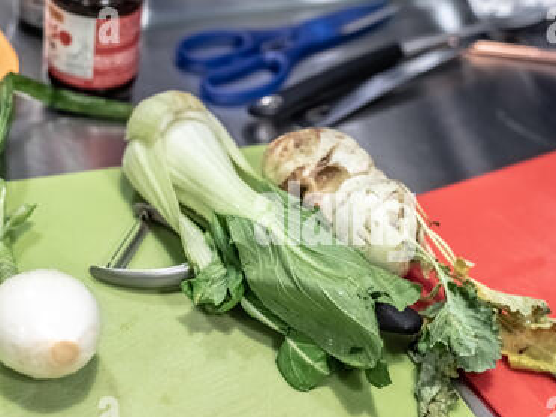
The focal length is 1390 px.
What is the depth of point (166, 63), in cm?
100.9
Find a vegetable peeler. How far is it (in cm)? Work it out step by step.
Location: (184, 272)
Edges: (91, 266), (420, 326)
Apparent span = √((420 - 91)² + (326 - 266)²) = 334 px
Real span ≈ 19.3 cm
Distance from the camera = focal length × real span / apparent span = 1390 × 19.3 / 334 = 80.3 cm
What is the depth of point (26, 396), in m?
0.739
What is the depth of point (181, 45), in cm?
100.7
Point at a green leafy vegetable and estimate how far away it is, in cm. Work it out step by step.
Location: (233, 244)
Edges: (132, 115), (380, 381)
Apparent span = √((380 - 132)² + (381 - 115)²) = 364 px
Real span ≈ 20.7 cm
Distance from the camera = focal length × real span / apparent span = 1390 × 20.7 / 364 = 79.0 cm
